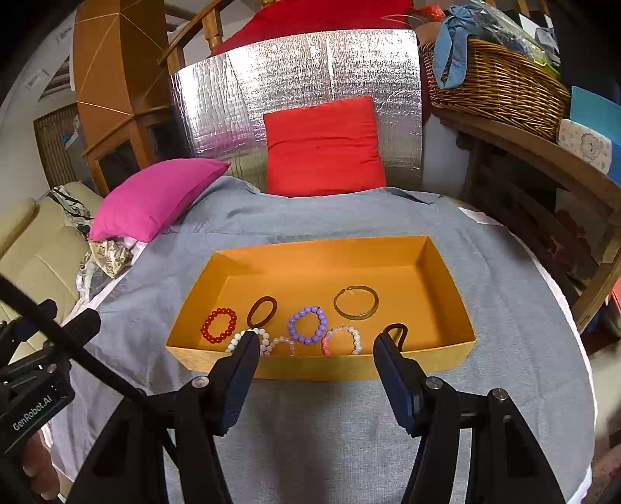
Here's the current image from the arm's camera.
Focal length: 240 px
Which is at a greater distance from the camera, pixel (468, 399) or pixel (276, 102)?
pixel (276, 102)
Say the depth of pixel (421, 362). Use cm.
22.1
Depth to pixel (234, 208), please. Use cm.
59.1
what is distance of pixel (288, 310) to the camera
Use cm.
34.9
